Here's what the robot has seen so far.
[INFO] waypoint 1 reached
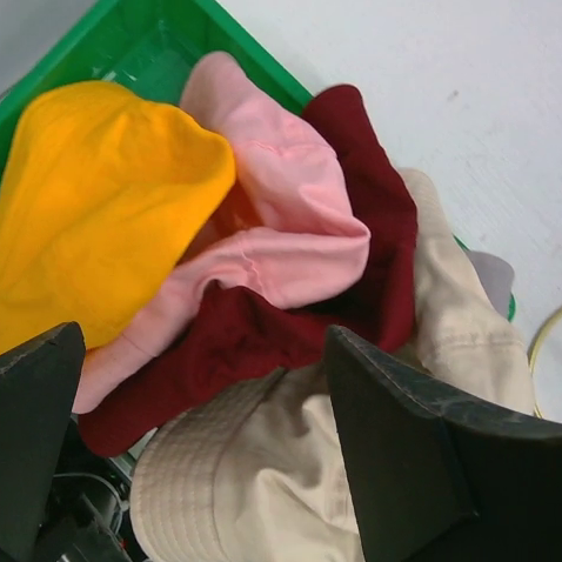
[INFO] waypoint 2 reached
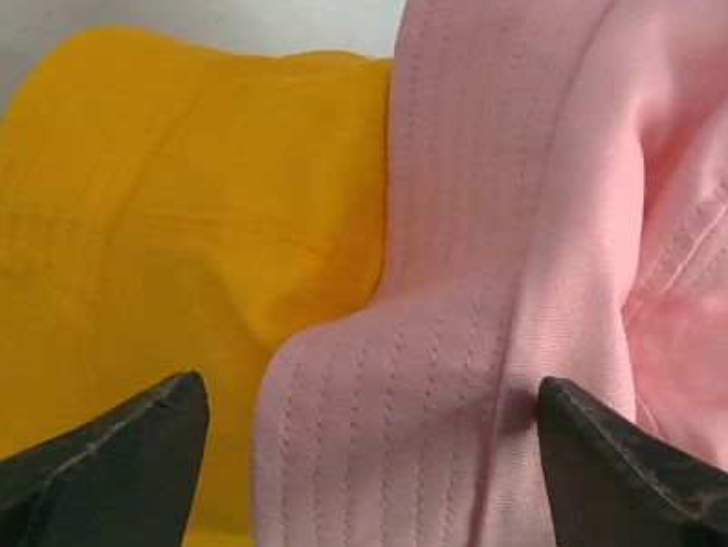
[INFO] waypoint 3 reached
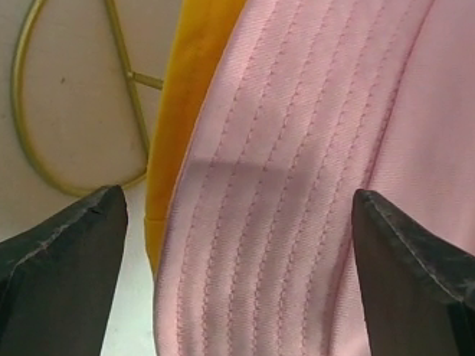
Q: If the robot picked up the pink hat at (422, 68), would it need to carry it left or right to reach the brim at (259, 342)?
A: left
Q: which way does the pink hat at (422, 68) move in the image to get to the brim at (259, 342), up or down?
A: down
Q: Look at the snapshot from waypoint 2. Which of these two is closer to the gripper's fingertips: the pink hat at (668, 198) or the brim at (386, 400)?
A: the brim
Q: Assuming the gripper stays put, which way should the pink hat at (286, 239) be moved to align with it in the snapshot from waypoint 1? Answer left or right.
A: left
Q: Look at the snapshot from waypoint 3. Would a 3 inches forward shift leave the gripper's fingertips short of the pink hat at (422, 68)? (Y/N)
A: N
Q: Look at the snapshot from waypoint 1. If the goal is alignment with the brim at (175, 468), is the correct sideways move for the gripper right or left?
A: left
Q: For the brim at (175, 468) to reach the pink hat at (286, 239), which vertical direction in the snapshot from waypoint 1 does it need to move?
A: up
